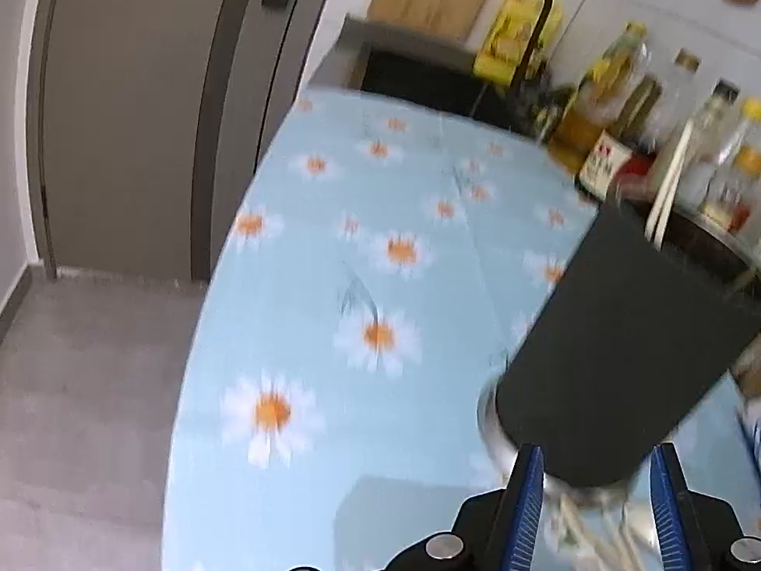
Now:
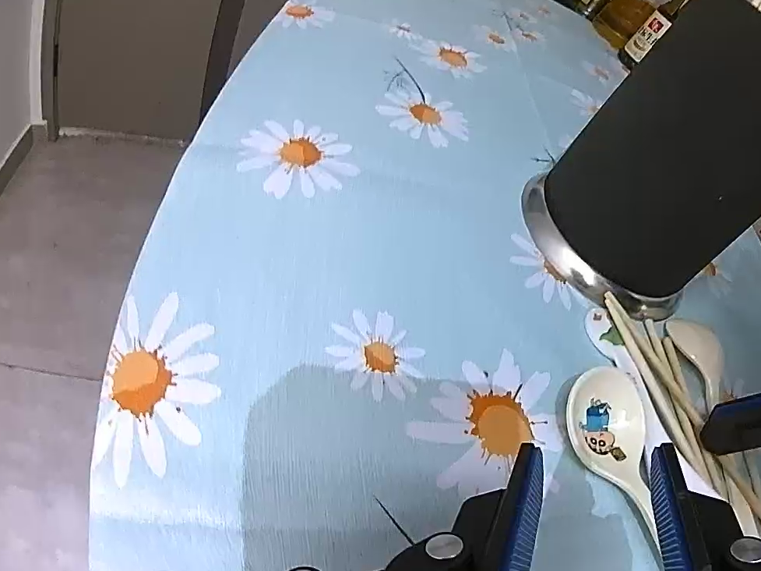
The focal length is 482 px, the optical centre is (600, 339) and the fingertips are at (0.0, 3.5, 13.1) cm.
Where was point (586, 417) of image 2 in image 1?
out of view
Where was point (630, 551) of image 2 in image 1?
out of view
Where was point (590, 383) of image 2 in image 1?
out of view
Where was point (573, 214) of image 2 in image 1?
[525, 419]
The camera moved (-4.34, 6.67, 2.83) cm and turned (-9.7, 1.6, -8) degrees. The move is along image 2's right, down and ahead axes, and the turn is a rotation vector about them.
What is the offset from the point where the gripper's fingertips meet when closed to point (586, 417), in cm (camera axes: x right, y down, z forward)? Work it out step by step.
Same point in image 1: out of view, so can't triangulate
Depth by eye ≈ 20.3 cm
Right of the camera = (x - centre x) * depth / focal length = (586 - 600) * 20.3 / 482 = -0.6 cm
Down from the camera = (y - centre y) * depth / focal length = (417 - 339) * 20.3 / 482 = 3.3 cm
From the fingertips = (right, down, depth) - fingertips = (-0.6, 3.3, 20.3) - (0.0, 3.5, 13.1) = (-0.6, -0.2, 7.2) cm
Is that point where the fingertips would close? no
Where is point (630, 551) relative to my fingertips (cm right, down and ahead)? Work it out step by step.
Same point in image 1: out of view, so can't triangulate
Depth by eye ≈ 18.1 cm
Right of the camera ≈ 1.2 cm
Down from the camera ≈ 8.6 cm
From the fingertips = (right, down, depth) - fingertips = (1.2, 8.6, 18.1) - (0.0, 3.5, 13.1) = (1.2, 5.1, 5.0) cm
Is that point where the fingertips would close? no
